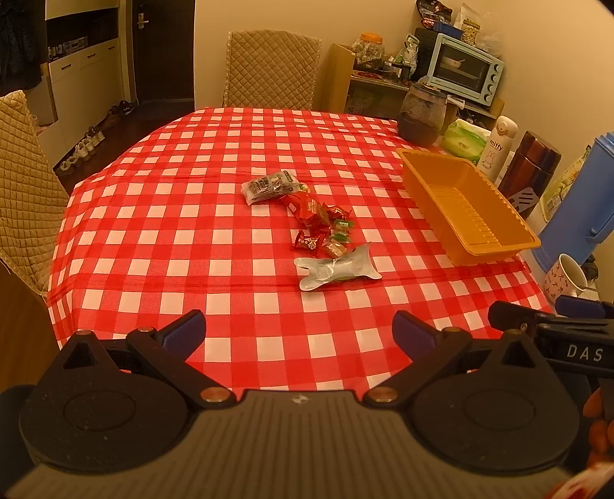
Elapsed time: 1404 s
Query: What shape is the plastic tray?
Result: Rectangular with rounded corners
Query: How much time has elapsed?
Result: 1404 seconds have elapsed.
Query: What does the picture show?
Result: A black gripper faces a dining table with a red and white checked cloth, holding small wrapped packets, an orange tray, bottles and a mug.
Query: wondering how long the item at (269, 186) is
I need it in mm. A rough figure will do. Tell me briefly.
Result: Around 85 millimetres, longest side.
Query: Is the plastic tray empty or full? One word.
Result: Empty
